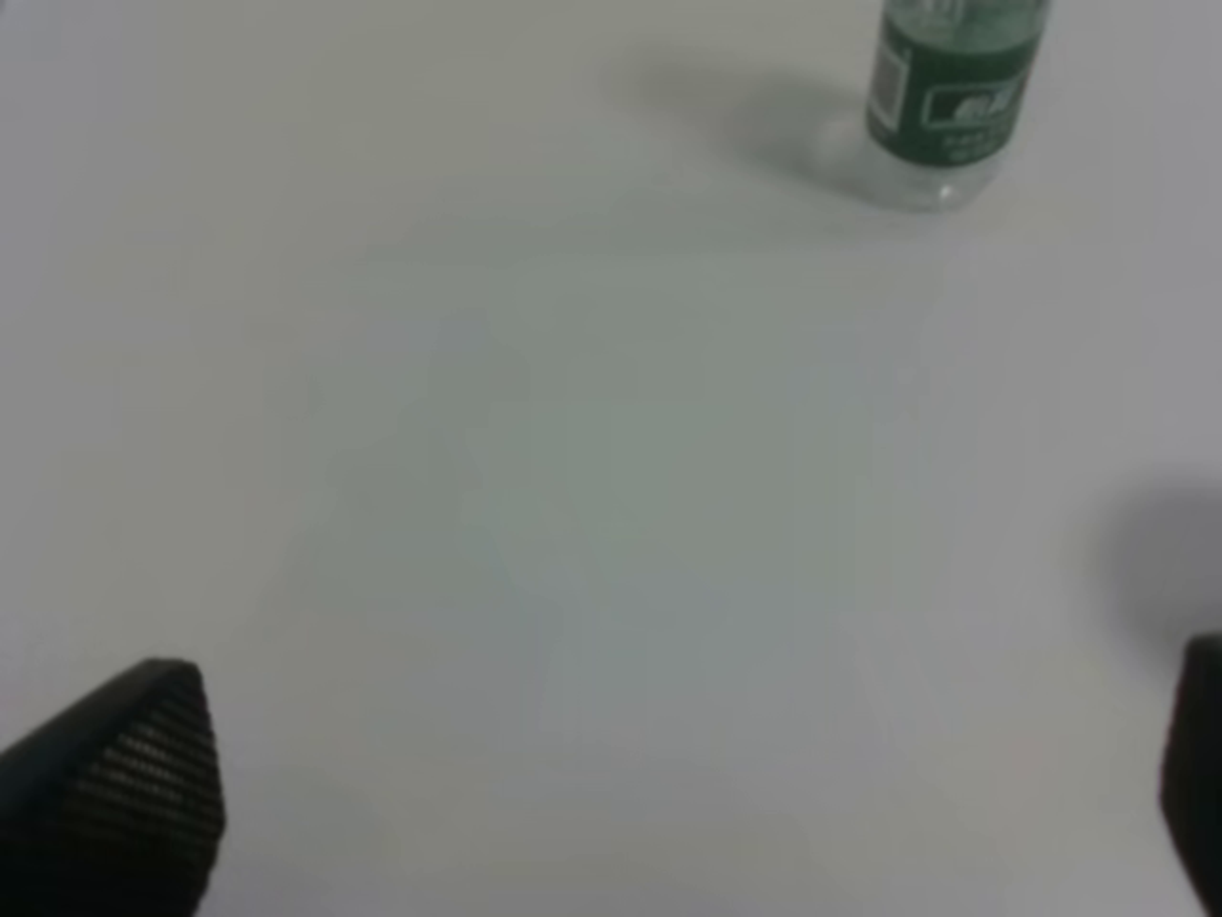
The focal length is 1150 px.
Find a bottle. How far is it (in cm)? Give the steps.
Location: (957, 58)
Endpoints: (873, 86), (1018, 112)
Size in pixels = sqrt((1018 - 873)^2 + (112 - 86)^2) = 147 px
Actual size: about 5.3 cm
Depth = focal length * actual size / size in pixels = 1150 * 5.3 / 147 = 41.5 cm
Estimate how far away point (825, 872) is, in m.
0.315
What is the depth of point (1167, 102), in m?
0.494
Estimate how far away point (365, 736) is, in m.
0.343
